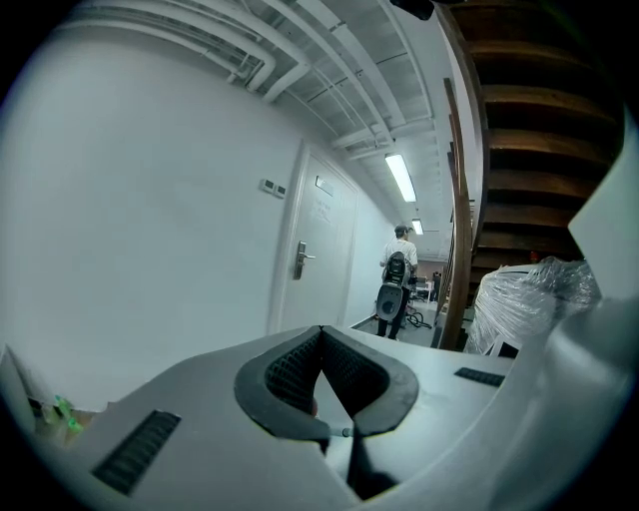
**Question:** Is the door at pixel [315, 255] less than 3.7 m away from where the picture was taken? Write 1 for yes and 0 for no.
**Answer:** 1

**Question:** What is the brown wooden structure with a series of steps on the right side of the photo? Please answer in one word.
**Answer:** Staircase

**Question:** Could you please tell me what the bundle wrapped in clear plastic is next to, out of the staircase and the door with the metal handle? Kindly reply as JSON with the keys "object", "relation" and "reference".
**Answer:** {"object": "plastic-wrapped bundle", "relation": "next to", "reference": "staircase"}

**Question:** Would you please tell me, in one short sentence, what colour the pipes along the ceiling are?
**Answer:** The pipes along the ceiling are white.

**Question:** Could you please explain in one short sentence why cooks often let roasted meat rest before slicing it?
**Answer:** Resting helps the meat keep its juices when it is sliced.

